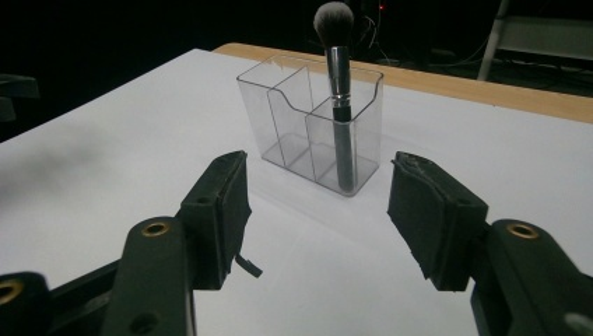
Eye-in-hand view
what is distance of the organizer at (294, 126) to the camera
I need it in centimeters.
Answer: 27.6 centimeters
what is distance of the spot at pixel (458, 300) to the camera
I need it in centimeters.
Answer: 21.0 centimeters
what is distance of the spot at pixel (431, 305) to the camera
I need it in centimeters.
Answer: 21.0 centimeters
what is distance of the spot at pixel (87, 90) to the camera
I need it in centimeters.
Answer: 88.4 centimeters
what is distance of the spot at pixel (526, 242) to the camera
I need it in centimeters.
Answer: 6.4 centimeters
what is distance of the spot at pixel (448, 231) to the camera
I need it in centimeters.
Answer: 7.5 centimeters
